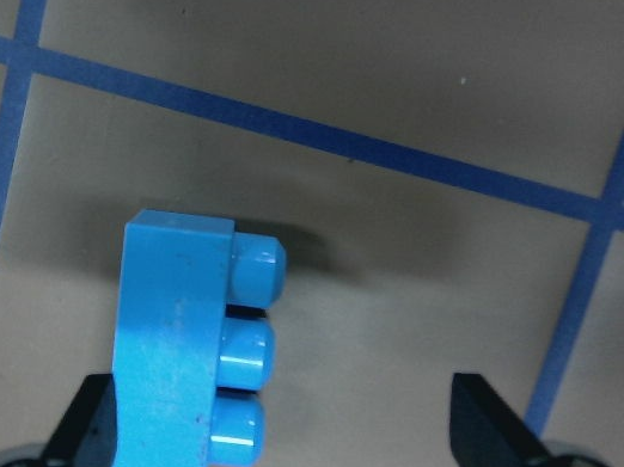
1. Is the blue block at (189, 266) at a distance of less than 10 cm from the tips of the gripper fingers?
Yep
